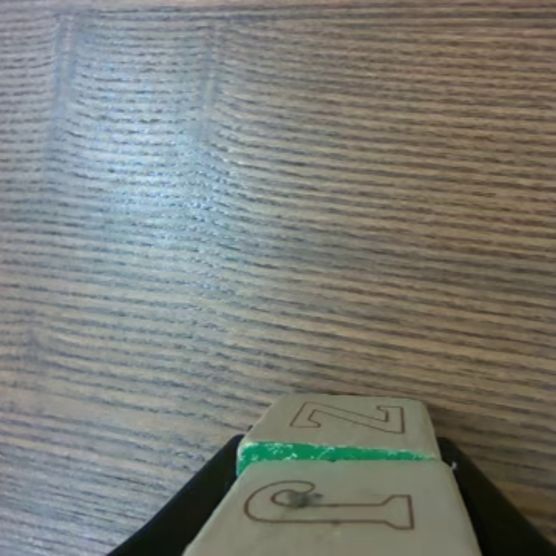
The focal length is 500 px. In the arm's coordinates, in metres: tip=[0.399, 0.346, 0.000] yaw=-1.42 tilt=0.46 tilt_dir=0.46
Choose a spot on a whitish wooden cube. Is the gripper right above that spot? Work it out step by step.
Whitish wooden cube: pixel (342, 508)
Going straight down, the gripper lands at: (350, 440)
Error right in the picture ≈ 0.006 m
Error up in the picture ≈ 0.006 m (measured parallel to the ground, though from here the point appears below the landing spot)
Picture right, in the arm's axes = (cos(yaw), sin(yaw)) = (cos(-1.42), sin(-1.42)) = (0.150, -0.989)
Picture up, in the arm's axes = (-sin(yaw), cos(yaw)) = (0.989, 0.150)
Move = error right × picture right + error up × picture up = 0.006 × (0.150, -0.989) + 0.006 × (0.989, 0.150) = (0.007, -0.005) m
Target = tip + move = (0.399, 0.346) + (0.007, -0.005) = (0.406, 0.341) m
Length of the move = √(0.007² + (-0.005)²) = 0.009 m
Lined up (within 0.02 m)? 0.009 < 0.02, so yes
